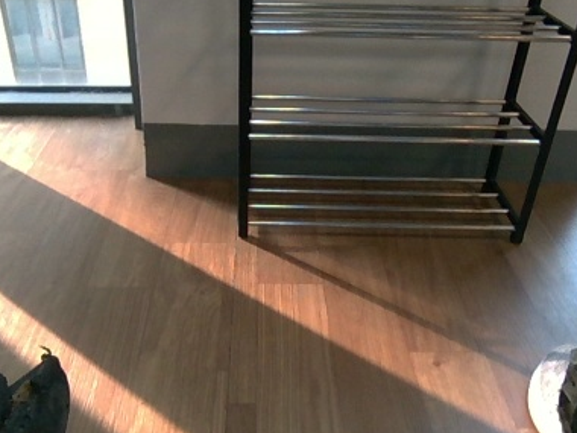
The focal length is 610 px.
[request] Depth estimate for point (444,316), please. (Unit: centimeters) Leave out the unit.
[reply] 88.2
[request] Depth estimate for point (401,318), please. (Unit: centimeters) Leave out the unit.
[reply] 87.4
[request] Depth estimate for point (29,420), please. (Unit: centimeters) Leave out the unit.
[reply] 8.1
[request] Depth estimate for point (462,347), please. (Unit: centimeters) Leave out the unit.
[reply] 83.1
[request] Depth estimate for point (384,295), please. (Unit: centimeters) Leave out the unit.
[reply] 91.7
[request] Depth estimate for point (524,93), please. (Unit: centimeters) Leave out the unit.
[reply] 122.5
